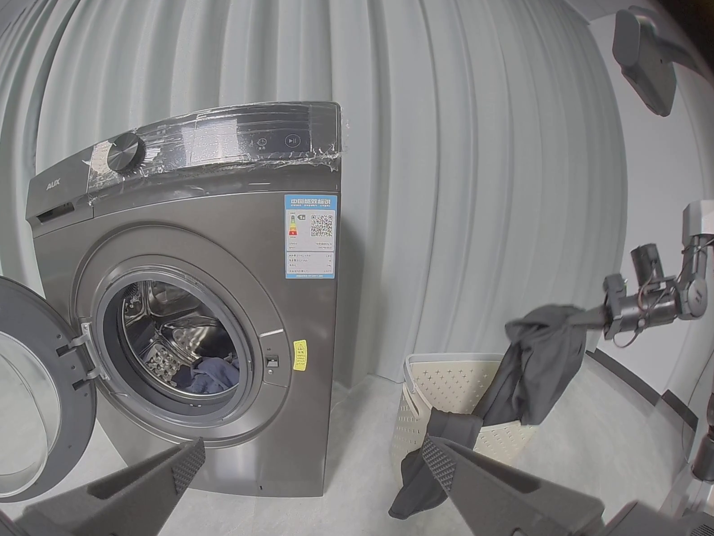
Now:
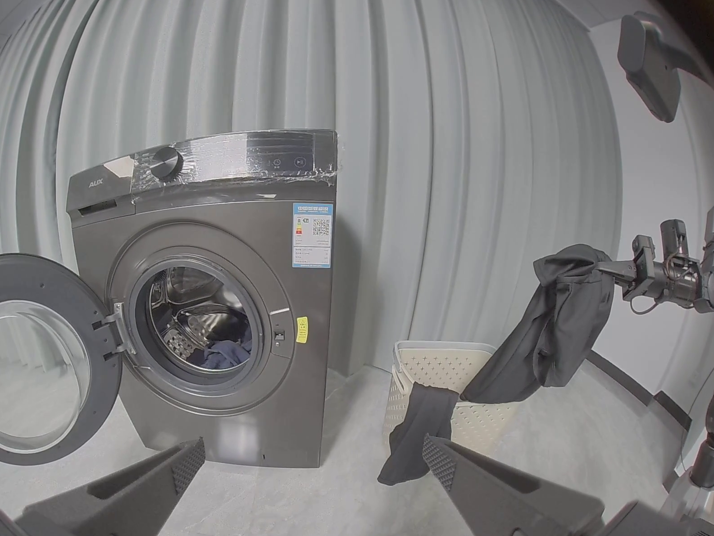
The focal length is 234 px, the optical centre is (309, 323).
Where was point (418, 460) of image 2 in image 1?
[434, 489]
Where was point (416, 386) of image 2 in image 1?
[435, 412]
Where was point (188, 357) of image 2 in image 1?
[172, 378]
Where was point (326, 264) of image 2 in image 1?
[329, 273]
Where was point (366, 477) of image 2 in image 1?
[374, 504]
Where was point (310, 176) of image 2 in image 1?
[306, 159]
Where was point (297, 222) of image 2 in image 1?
[291, 219]
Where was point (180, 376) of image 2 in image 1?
[161, 404]
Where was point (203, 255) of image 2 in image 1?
[175, 265]
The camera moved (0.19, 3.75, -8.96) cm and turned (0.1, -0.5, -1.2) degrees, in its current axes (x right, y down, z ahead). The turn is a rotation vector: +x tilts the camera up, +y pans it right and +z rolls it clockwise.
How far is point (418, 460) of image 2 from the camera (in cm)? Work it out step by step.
Match in image 1: (434, 489)
Lens distortion: too large to triangulate
Estimated depth ≈ 48.0 cm
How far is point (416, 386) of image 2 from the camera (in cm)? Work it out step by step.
Match in image 1: (435, 412)
Lens distortion: too large to triangulate
Estimated depth ≈ 49.0 cm
